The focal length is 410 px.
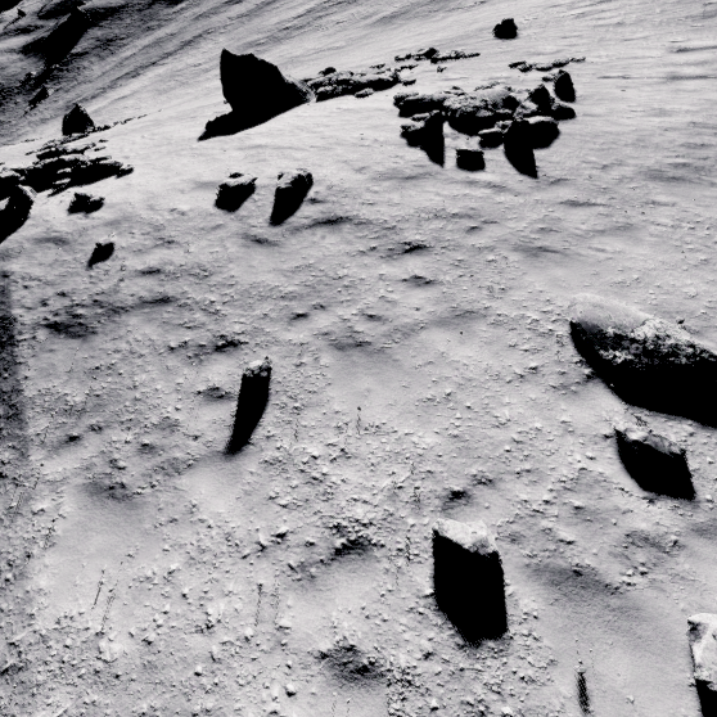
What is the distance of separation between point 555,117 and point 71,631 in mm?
15796

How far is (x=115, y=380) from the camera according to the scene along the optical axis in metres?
7.03

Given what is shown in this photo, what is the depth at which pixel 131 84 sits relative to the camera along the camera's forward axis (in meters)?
59.7

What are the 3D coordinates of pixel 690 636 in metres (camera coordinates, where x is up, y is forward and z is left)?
(-2.55, 4.01, -3.04)

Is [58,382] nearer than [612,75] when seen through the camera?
Yes

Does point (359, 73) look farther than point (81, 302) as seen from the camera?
Yes

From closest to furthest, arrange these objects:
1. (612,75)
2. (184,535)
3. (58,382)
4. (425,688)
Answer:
1. (425,688)
2. (184,535)
3. (58,382)
4. (612,75)

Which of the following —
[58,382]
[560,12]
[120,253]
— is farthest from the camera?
[560,12]

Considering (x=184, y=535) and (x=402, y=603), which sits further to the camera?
(x=184, y=535)

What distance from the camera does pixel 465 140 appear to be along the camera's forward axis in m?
11.7

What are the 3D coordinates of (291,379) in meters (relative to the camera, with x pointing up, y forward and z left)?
(-0.33, 6.60, 1.10)

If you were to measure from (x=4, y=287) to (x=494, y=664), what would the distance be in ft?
38.7

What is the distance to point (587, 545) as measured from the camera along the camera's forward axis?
4.65 m

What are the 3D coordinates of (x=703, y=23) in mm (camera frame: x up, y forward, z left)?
(13738, 17043, -14079)

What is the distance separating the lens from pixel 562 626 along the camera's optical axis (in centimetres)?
422

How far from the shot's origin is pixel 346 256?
27.8ft

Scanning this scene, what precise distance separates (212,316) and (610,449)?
22.1 feet

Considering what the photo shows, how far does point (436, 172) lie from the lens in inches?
415

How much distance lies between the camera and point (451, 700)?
3921 mm

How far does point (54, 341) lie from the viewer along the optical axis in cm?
783

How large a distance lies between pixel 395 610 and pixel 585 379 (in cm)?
404

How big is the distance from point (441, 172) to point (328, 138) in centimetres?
443

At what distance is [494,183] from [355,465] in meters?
7.92
